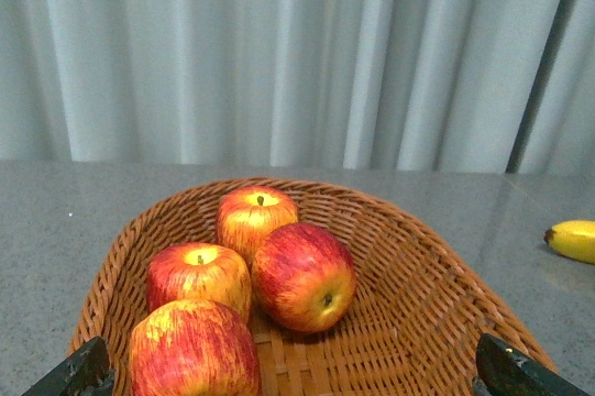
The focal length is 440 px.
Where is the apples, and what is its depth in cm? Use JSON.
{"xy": [193, 370], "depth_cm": 19.7}
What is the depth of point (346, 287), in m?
0.291
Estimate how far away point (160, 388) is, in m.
0.197
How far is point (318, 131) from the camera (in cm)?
66.3
